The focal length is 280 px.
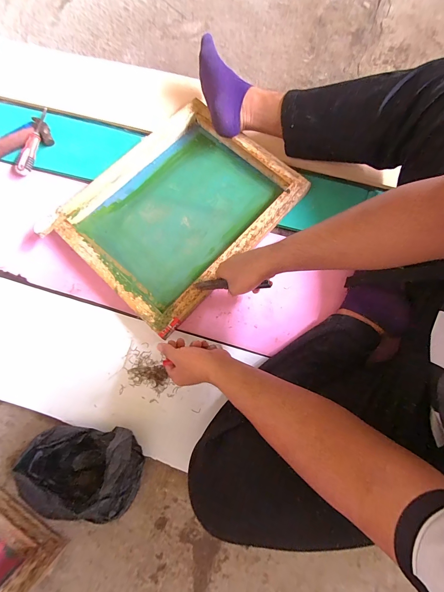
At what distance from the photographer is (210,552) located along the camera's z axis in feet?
1.64

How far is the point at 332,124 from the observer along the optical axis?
56.7 cm

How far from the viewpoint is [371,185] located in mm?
659

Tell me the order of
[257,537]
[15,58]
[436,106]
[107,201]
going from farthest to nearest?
[15,58]
[107,201]
[436,106]
[257,537]

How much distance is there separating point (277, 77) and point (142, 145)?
428 mm

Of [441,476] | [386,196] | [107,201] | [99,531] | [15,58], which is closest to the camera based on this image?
[441,476]

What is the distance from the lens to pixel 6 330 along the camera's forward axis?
0.59 m

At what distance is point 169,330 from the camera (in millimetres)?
556

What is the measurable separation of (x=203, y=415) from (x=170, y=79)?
32.22 inches

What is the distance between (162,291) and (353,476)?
0.46m

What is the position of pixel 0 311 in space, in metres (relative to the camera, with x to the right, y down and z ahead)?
(-0.474, 0.032, 0.601)

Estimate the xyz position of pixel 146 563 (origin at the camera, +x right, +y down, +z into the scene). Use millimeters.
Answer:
(-135, 477, 505)

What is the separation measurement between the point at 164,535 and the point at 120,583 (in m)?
0.11

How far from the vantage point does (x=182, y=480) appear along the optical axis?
540 mm

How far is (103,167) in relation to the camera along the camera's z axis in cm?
68.0

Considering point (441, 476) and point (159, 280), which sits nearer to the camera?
point (441, 476)

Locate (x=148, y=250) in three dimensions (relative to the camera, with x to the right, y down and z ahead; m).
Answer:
(-0.166, -0.102, 0.628)

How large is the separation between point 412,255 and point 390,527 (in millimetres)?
284

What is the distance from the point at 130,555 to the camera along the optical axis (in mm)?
513

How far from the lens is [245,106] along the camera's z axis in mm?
611

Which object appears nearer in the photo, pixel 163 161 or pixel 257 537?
pixel 257 537

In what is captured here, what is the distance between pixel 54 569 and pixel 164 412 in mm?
320

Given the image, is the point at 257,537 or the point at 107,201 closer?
the point at 257,537
